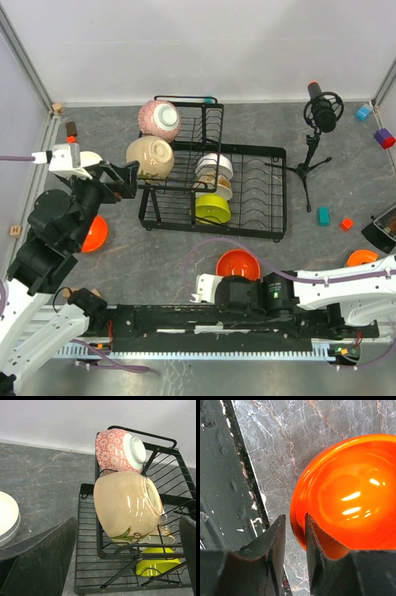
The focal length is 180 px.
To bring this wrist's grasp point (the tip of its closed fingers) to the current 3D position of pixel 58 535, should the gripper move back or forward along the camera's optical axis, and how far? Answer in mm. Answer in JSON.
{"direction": "back", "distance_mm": 33}

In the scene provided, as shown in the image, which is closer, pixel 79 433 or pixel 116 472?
pixel 116 472

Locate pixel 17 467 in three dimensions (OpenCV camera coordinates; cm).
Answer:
(-24.0, -9.2, 58.8)

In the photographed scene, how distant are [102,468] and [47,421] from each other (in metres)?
0.411

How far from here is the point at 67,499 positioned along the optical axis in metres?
0.557

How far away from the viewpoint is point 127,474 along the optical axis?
9.63 inches

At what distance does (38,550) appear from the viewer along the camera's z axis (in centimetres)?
9.2

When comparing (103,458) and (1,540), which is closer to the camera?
(103,458)

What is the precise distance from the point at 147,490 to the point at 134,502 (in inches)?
1.12

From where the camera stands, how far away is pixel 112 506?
0.223 metres

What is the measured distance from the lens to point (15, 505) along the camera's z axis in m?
0.407

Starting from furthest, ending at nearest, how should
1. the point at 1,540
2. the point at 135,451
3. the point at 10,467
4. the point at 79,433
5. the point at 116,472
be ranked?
1. the point at 79,433
2. the point at 10,467
3. the point at 1,540
4. the point at 135,451
5. the point at 116,472

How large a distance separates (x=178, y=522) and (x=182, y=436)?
14.95 inches

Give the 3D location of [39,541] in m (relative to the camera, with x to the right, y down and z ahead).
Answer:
(-0.030, 0.023, 0.097)

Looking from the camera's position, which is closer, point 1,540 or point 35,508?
point 1,540

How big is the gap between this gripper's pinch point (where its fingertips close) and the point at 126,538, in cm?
9.0

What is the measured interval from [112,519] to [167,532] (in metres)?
0.251

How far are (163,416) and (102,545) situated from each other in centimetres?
59.6

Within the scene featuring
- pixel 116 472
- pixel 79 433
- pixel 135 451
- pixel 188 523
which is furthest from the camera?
pixel 79 433

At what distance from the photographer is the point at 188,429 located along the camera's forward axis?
0.680m

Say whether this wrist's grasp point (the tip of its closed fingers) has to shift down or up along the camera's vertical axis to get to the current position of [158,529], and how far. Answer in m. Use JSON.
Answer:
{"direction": "down", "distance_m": 0.056}

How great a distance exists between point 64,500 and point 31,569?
0.472 metres

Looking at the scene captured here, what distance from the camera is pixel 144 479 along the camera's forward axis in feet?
0.778

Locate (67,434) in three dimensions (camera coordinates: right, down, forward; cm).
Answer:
(-10.8, -23.0, 66.8)

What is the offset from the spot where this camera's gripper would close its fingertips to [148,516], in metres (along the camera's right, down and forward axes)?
(0.042, 0.006, 0.076)

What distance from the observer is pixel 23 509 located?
1.665ft

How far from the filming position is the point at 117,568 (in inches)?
17.92
